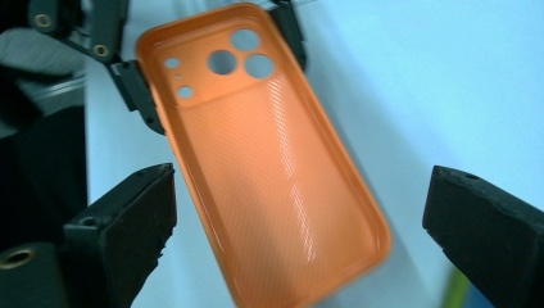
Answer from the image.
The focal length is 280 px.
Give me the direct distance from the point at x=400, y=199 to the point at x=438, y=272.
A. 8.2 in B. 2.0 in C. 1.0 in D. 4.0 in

B.

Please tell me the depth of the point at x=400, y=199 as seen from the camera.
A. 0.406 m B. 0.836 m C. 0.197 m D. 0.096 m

C.

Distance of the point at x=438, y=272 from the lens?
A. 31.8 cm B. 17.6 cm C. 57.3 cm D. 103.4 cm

B.

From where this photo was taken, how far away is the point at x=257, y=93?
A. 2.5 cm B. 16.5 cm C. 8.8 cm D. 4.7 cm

B.

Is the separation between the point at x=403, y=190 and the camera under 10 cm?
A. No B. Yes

A.

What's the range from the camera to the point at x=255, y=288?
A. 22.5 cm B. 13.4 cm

B.

